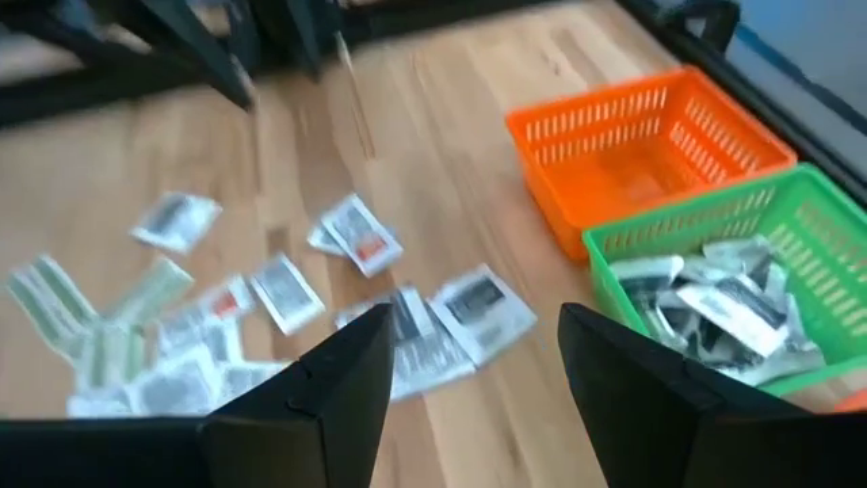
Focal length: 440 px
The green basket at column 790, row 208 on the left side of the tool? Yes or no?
no
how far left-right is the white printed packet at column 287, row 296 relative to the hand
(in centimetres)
left by 11.8 cm
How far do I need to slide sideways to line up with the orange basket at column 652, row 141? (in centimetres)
right by 16.3 cm
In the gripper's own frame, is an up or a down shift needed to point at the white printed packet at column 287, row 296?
down
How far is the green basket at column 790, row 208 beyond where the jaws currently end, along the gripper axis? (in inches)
6.7 in
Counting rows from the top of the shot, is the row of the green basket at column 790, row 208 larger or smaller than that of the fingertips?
smaller
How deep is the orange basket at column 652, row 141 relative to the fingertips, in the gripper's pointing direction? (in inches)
10.6 in
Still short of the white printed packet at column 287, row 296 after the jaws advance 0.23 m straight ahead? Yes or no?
no
